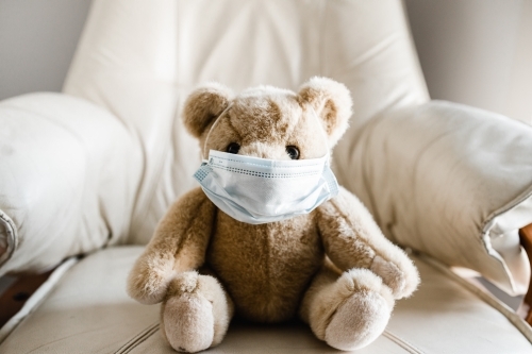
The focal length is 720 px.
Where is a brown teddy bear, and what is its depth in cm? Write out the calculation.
Location: (270, 226)
Edge pixels: (255, 88), (281, 320)
Size in the image = √((281 − 255)² + (320 − 88)²) = 233 px
True size ≈ 26.3 cm
Depth = focal length × true size ÷ size in the image = 720 × 26.3 ÷ 233 = 81.3 cm
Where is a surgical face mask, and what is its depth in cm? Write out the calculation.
Location: (265, 185)
Edge pixels: (195, 178), (337, 188)
Size in the image = √((337 − 195)² + (188 − 178)²) = 142 px
True size ≈ 15.4 cm
Depth = focal length × true size ÷ size in the image = 720 × 15.4 ÷ 142 = 78.1 cm
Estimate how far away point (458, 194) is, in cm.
89.8
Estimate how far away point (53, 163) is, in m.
0.920
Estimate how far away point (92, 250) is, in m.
1.085
